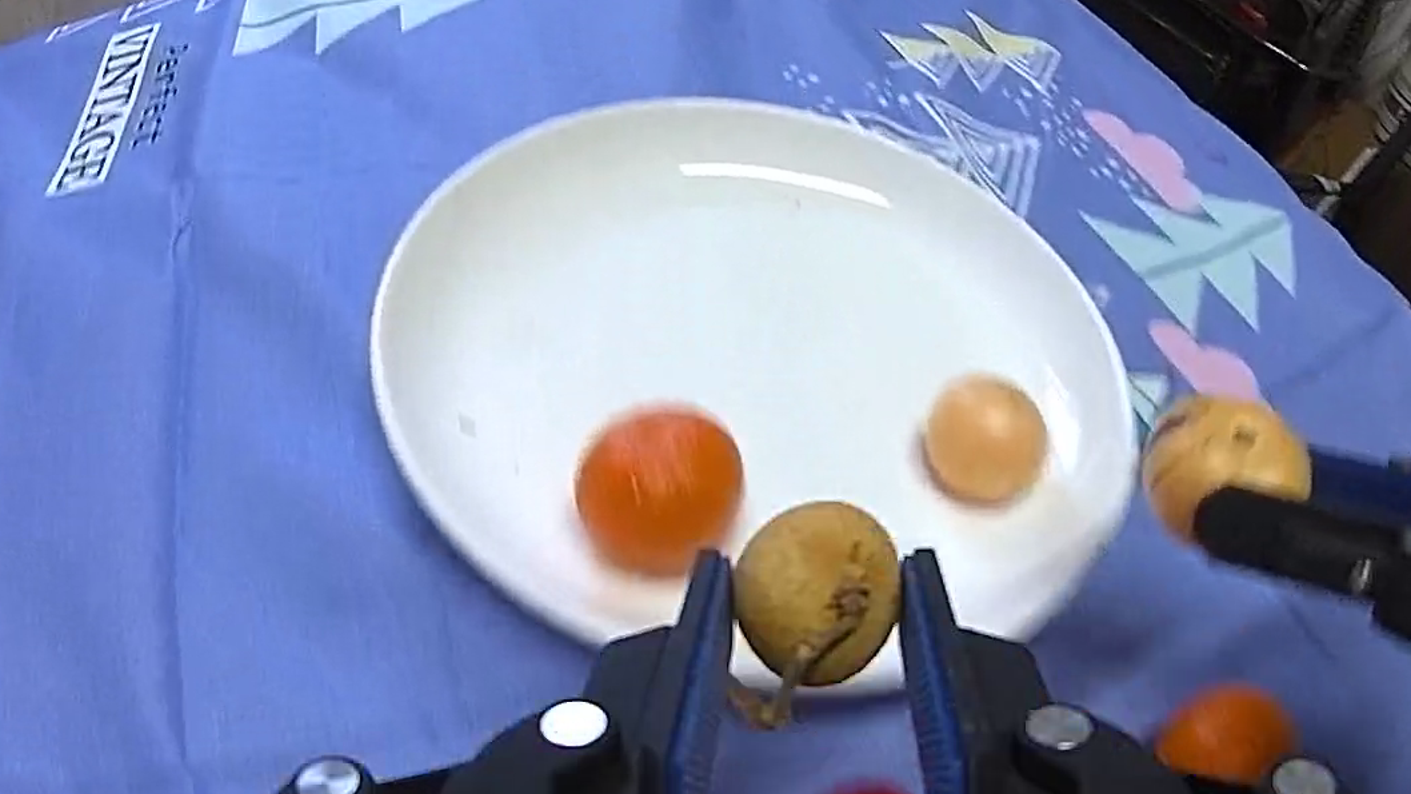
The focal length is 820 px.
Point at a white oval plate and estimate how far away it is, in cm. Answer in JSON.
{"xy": [747, 263], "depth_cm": 32.2}
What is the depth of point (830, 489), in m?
0.258
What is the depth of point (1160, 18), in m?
1.238
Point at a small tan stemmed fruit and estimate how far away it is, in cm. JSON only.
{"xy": [818, 593], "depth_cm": 10.8}
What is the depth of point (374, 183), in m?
0.309
